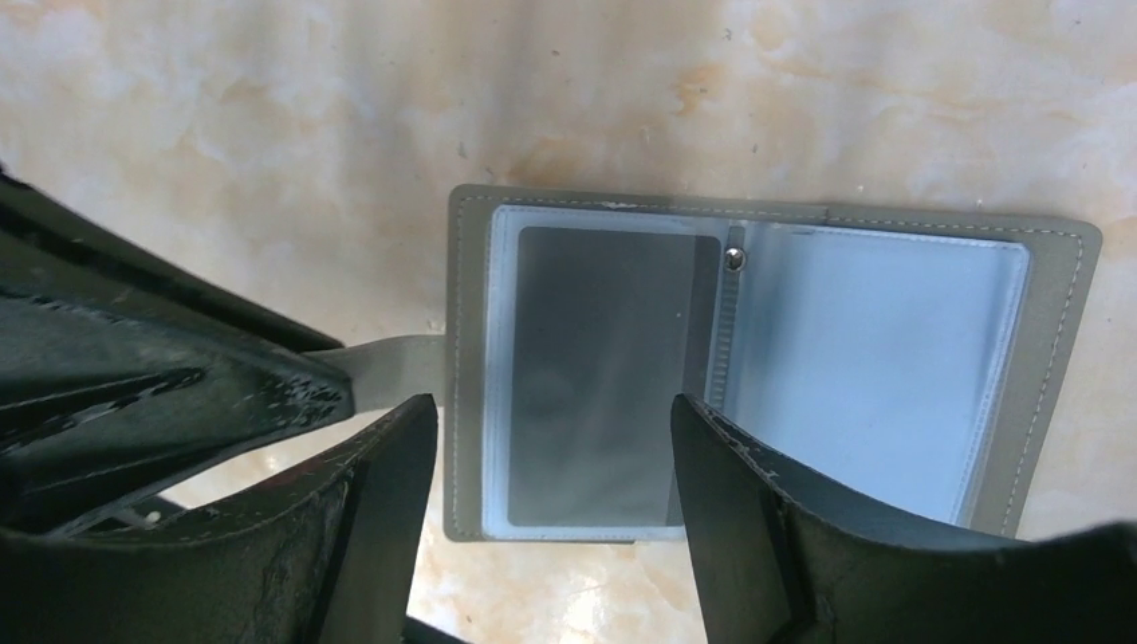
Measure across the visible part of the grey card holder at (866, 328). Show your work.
Real span ≈ 16.0 cm
Edges: (446, 362), (1059, 383)
Apparent span = √((1059 - 446)² + (383 - 362)²) = 613 px
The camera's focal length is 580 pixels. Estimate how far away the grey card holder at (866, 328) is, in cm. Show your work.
Depth = focal length × real span / apparent span = 580 × 16.0 / 613 = 15.1 cm
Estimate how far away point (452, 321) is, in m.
0.16
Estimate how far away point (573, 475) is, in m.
0.17
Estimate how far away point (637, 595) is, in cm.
19.5
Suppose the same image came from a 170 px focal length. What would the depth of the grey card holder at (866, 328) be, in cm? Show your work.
Depth = focal length × real span / apparent span = 170 × 16.0 / 613 = 4.4 cm
